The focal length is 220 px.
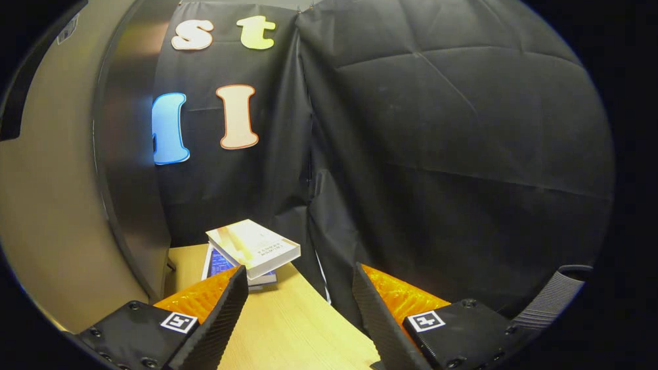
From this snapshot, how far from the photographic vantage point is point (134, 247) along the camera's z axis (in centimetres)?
22.0

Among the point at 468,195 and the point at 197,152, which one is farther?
the point at 197,152

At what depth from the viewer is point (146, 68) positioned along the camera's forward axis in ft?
0.87

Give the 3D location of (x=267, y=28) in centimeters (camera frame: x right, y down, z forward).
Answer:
(-27.1, -90.0, 73.9)

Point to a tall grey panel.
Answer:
(129,138)

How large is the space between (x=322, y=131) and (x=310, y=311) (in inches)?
29.78

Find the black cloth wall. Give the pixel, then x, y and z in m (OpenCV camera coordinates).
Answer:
(444, 138), at (0.303, -0.133, 0.473)

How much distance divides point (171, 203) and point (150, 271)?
45.5 cm

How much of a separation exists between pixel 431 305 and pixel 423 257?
59.5cm

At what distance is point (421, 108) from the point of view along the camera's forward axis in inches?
19.47

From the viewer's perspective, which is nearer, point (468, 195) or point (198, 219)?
point (468, 195)

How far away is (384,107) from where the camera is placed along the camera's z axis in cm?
58.2

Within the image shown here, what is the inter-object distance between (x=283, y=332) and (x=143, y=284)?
32.3cm

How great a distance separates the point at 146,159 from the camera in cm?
35.0

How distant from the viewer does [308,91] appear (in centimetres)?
87.4

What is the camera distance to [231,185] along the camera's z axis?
792 mm

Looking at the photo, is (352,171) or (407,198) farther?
(352,171)

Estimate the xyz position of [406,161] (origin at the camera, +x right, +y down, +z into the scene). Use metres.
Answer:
(0.228, -0.076, 0.576)

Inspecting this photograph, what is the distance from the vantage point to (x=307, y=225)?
0.98 metres
